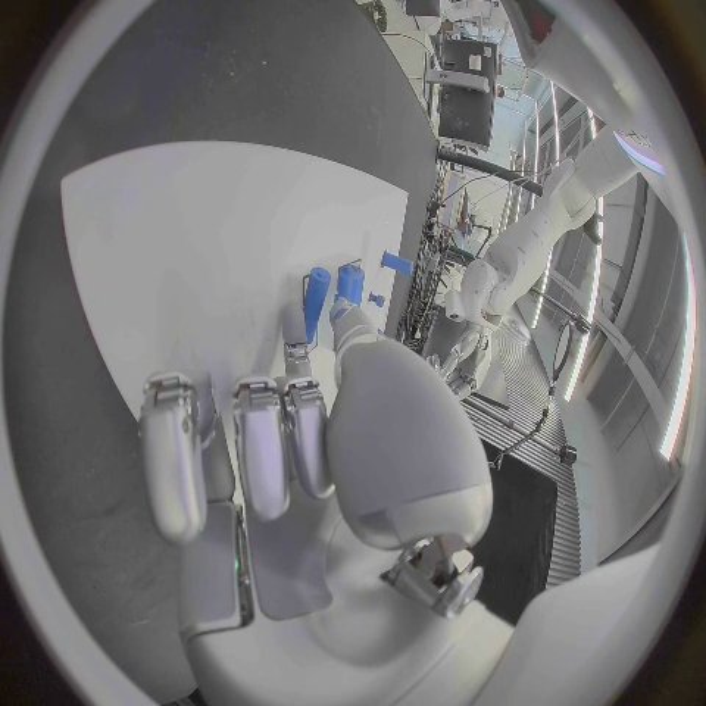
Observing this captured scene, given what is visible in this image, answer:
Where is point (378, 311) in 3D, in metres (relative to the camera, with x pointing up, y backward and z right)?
(0.056, -0.328, 0.054)

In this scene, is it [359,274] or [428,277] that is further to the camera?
[428,277]

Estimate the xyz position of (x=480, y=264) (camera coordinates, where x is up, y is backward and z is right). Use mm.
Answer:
(146, -337, 275)

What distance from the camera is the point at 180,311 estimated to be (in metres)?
0.073

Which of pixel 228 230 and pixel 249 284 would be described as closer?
pixel 228 230

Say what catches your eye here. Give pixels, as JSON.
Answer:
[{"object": "block", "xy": [316, 294]}]

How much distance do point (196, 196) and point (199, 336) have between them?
0.055 m

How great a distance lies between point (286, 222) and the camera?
112mm

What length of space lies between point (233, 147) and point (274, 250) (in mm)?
55

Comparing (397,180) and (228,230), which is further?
(397,180)

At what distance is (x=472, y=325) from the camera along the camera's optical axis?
14.75 inches

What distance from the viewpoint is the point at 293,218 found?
116 millimetres

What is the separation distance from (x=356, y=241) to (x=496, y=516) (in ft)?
4.126

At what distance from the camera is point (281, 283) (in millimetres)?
126

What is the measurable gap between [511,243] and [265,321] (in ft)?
1.527

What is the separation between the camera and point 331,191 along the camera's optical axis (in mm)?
137

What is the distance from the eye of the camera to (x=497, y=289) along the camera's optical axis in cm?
31.3

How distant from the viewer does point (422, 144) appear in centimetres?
30.2
